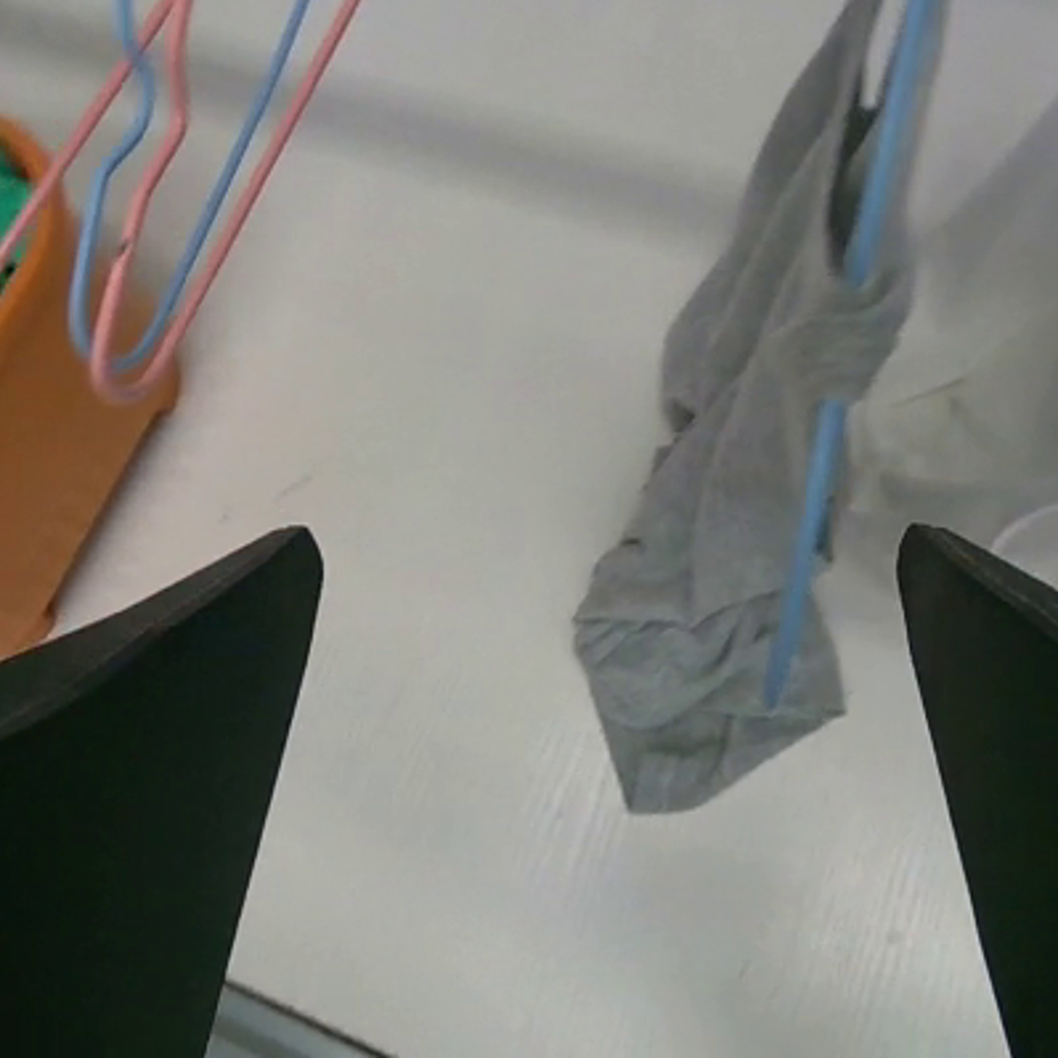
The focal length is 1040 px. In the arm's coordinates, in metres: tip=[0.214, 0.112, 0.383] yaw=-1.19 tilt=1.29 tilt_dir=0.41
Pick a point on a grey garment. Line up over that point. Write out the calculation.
Grey garment: pixel (701, 725)
Going straight down, the gripper lands at: (689, 779)
Error right in the picture ~ 0.006 m
Error up in the picture ~ 0.023 m
Picture right, in the arm's axes = (cos(yaw), sin(yaw)) = (cos(-1.19), sin(-1.19)) = (0.372, -0.928)
Picture up, in the arm's axes = (-sin(yaw), cos(yaw)) = (0.928, 0.372)
Move = error right * picture right + error up * picture up = 0.006 * (0.372, -0.928) + 0.023 * (0.928, 0.372) = (0.024, 0.003) m
New position = tip + move = (0.214, 0.112) + (0.024, 0.003) = (0.238, 0.115) m
Length of the move = sqrt(0.024**2 + 0.003**2) = 0.024 m
Already lined up (within 0.02 m)? 0.024 >= 0.02, so no
